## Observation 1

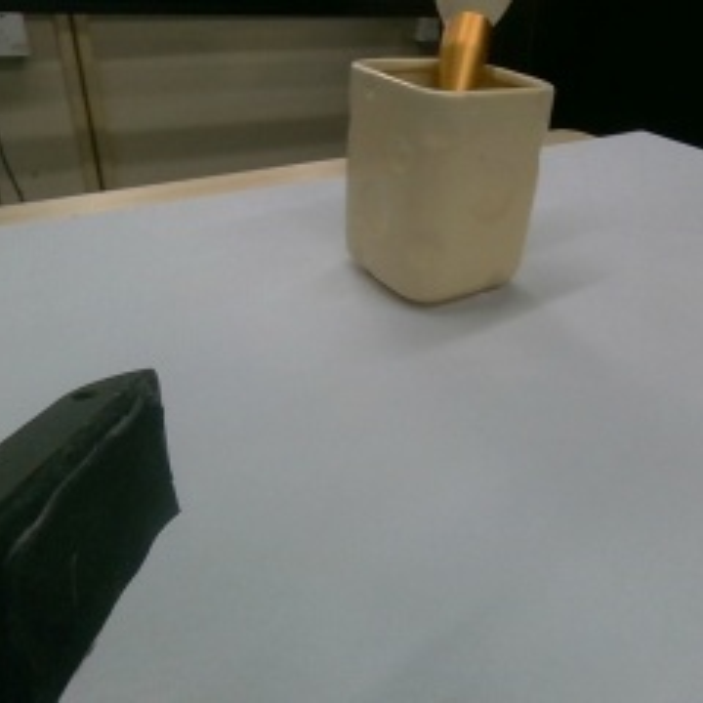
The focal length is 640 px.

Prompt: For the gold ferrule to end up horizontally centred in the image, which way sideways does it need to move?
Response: left

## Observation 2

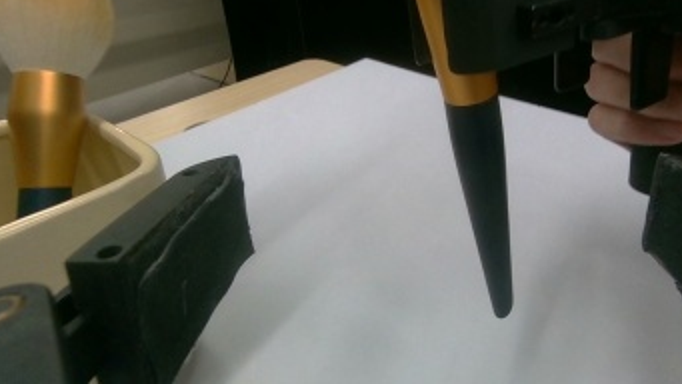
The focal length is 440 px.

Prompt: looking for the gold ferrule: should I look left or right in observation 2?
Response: left

